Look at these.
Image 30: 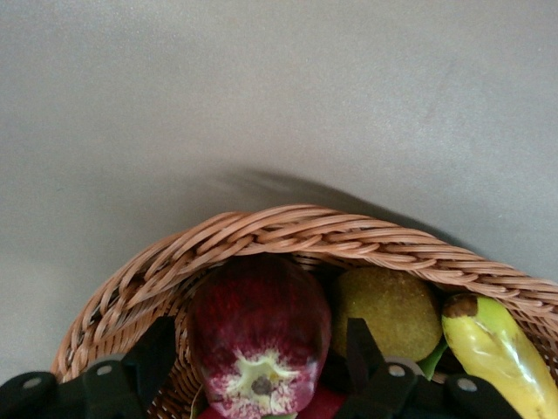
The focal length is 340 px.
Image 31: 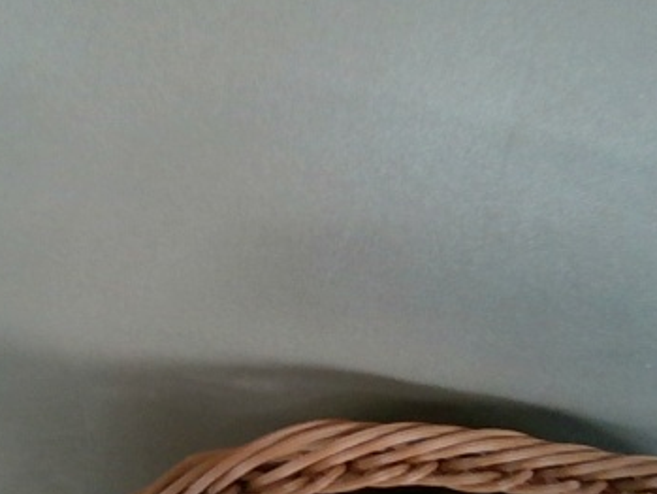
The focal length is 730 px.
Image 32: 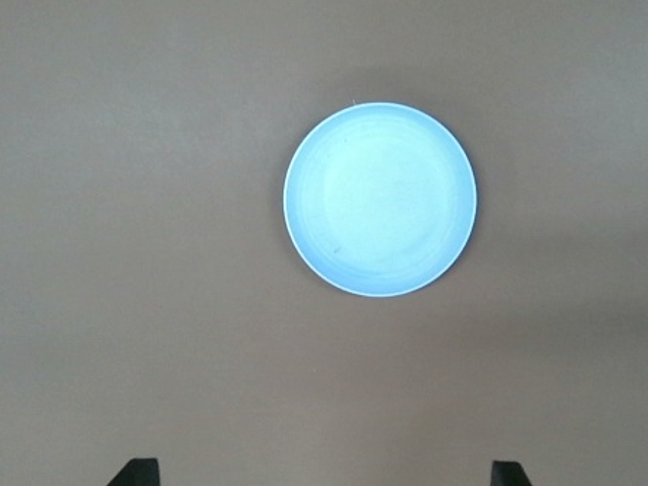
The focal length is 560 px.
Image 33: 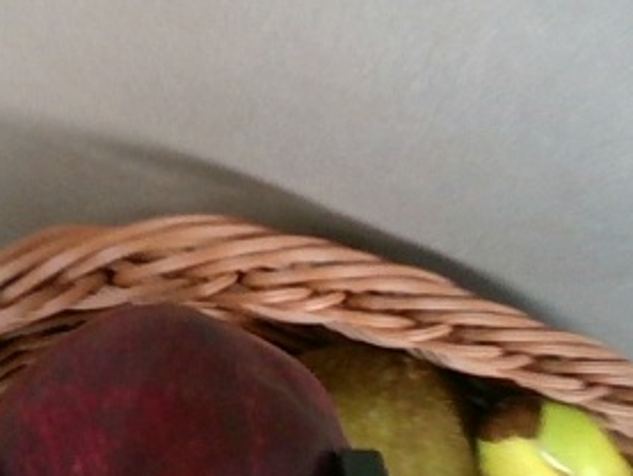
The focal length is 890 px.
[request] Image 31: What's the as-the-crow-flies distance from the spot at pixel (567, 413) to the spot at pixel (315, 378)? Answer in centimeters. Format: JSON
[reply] {"result_cm": 9.6}
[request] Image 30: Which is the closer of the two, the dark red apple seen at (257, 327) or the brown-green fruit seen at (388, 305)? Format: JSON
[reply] {"result": "dark red apple"}
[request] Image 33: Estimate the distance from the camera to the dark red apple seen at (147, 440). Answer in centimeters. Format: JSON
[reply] {"result_cm": 13.4}
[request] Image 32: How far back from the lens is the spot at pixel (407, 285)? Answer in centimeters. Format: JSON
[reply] {"result_cm": 59.5}
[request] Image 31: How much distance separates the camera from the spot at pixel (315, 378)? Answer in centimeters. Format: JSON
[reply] {"result_cm": 25.3}
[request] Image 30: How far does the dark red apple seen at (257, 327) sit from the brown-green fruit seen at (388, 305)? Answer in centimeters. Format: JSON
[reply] {"result_cm": 7.6}
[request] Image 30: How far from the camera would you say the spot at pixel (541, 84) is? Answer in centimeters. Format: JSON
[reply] {"result_cm": 18.5}
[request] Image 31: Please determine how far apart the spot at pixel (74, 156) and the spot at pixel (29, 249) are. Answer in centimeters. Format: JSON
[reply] {"result_cm": 3.3}
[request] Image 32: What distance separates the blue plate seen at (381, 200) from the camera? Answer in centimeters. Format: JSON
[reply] {"result_cm": 60.1}
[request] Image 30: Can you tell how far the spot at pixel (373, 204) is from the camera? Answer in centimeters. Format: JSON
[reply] {"result_cm": 20.4}
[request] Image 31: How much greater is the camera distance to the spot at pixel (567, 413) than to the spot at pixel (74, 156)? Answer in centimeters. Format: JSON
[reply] {"result_cm": 4.7}
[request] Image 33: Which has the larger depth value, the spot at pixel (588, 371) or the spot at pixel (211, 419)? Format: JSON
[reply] {"result": "spot at pixel (588, 371)"}
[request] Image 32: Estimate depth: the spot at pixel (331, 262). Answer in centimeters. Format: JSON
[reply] {"result_cm": 61.1}
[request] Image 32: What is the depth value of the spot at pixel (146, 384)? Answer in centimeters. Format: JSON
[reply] {"result_cm": 66.2}
